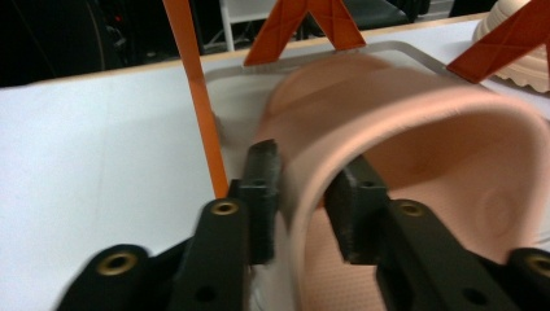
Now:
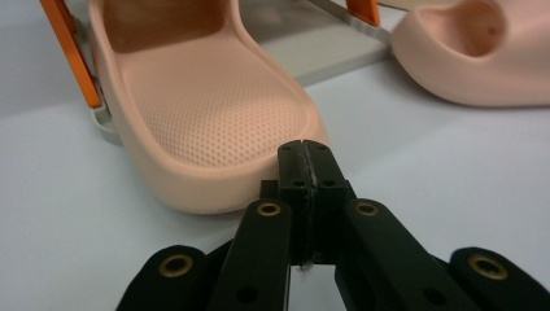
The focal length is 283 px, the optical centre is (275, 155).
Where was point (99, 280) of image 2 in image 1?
out of view
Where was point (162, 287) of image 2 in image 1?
on the gripper
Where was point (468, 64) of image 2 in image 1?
out of view
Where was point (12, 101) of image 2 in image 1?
[147, 224]
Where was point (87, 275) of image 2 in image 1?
out of view
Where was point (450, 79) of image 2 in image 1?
out of view
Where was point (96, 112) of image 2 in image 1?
hidden
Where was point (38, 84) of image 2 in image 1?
[173, 201]
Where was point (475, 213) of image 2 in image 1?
out of view
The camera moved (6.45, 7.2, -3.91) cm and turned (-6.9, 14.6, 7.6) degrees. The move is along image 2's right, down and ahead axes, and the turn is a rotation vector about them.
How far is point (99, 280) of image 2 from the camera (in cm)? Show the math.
In image 1: out of view, so can't triangulate
Estimated depth ≈ 11.7 cm
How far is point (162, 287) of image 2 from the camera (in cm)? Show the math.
In image 1: it moves with the camera, so can't triangulate
Estimated depth ≈ 5.2 cm
